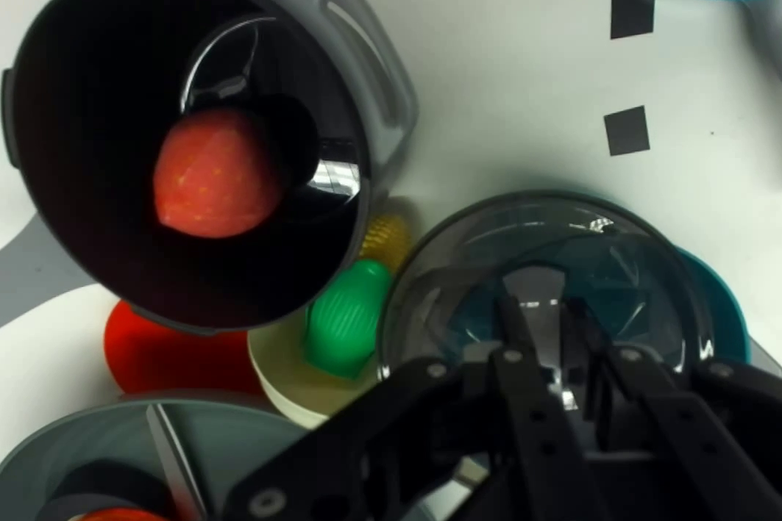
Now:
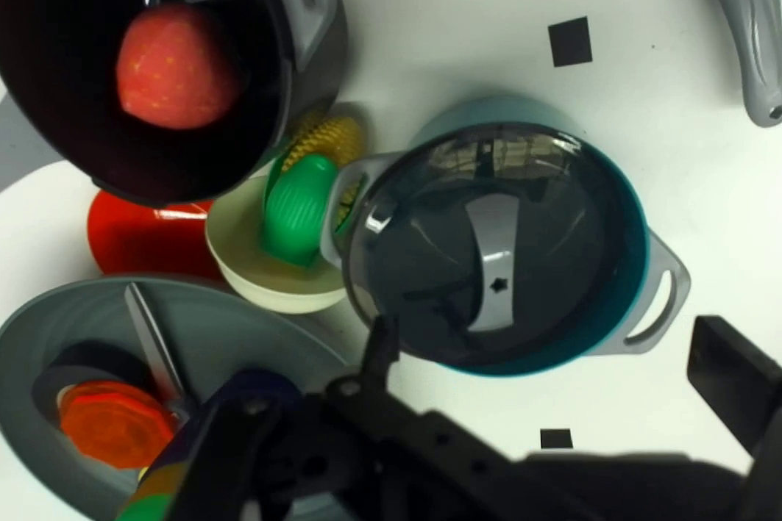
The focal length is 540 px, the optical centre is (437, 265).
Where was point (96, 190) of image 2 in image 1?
[115, 299]
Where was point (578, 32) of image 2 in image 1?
[635, 121]
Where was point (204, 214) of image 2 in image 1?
hidden
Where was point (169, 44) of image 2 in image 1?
[217, 154]
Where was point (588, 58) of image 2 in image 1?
[645, 146]
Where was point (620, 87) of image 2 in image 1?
[679, 173]
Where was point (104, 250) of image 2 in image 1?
[124, 365]
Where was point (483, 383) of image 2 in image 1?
hidden
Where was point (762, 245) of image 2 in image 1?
out of view
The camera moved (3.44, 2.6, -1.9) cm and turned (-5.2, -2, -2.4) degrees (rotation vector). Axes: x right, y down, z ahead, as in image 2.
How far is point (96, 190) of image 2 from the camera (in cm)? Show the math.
In image 1: (115, 299)
Lens distortion: small
Without the rotation = (115, 299) rotated by (5.2, 2, 2.4) degrees = (140, 237)
Disparity in y = 237 − 190 = 47 px
Pixels from centre = 237 − 265 = -28 px
Depth = (focal length × move down − pixels from centre × move ahead) / disparity = (540 × 2.6 − (-28) × (-1.9)) / 47 = (1404 − 53.2) / 47 = 1350.8 / 47 = 28.7 cm
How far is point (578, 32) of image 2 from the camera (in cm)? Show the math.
In image 1: (635, 121)
Lens distortion: small
Without the rotation = (635, 121) rotated by (5.2, 2, 2.4) degrees = (670, 74)
Disparity in x = 670 − 578 = 92 px
Pixels from centre = 670 − 437 = 233 px
Depth = (focal length × move right − pixels from centre × move ahead) / disparity = (540 × 3.44 − 233 × (-1.9)) / 92 = (1857.6 − (-442.7)) / 92 = 2300.3 / 92 = 25.0 cm
